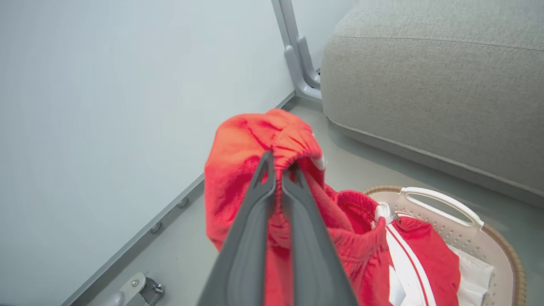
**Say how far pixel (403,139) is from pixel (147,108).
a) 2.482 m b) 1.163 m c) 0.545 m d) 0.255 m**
c

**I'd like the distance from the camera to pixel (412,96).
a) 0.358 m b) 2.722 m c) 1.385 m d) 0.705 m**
a

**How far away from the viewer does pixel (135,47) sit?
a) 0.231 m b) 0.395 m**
b

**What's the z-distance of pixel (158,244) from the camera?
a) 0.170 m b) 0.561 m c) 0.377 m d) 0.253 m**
b

